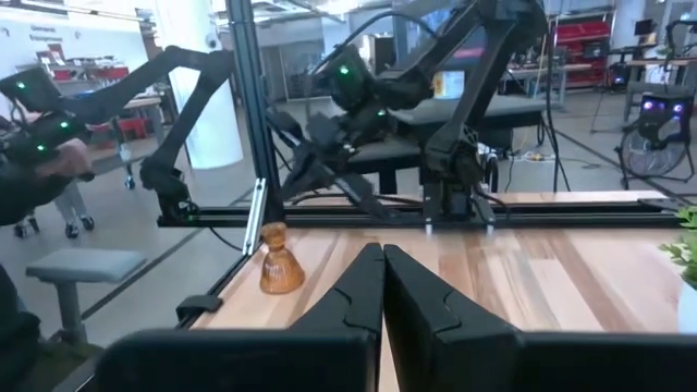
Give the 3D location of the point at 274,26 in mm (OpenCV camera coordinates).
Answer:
(-886, -2062, 4253)

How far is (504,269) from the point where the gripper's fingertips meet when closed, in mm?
467

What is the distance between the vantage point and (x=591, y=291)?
0.450 meters

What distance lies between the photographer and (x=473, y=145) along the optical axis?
0.589 m

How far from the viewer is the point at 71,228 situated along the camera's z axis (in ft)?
9.703

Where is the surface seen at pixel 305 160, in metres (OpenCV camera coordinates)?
(-0.062, -0.054, 0.514)

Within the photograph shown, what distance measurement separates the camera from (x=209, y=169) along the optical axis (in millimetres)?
3940

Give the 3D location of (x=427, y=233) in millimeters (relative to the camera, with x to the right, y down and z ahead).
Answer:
(143, 65, 641)

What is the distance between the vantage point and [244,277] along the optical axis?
561 mm

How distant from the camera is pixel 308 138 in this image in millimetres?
508

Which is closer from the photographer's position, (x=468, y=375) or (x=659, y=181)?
(x=468, y=375)

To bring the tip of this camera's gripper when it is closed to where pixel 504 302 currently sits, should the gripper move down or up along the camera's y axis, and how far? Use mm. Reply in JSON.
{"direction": "down", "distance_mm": 114}

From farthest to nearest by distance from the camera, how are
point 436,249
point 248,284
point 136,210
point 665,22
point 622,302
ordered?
point 665,22 → point 136,210 → point 436,249 → point 248,284 → point 622,302

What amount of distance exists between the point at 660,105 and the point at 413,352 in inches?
170.89

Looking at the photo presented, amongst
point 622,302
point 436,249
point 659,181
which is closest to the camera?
point 622,302

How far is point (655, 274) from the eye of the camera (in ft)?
1.543

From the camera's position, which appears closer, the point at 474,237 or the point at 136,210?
the point at 474,237

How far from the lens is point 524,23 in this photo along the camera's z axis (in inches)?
21.63

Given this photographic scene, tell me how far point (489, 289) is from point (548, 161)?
3.573 m

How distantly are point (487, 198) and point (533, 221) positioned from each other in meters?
0.091

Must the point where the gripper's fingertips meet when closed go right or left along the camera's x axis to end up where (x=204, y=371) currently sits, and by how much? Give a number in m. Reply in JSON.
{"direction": "left", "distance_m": 0.025}

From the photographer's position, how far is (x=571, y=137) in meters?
4.108

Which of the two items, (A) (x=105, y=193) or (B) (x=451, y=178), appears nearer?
(B) (x=451, y=178)

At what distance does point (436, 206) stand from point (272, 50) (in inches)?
166.05

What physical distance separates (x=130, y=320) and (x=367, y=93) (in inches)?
76.75

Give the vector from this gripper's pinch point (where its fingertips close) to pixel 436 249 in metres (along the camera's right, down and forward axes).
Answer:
(0.134, 0.068, 0.476)

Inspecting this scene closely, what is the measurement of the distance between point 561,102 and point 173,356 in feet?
17.848
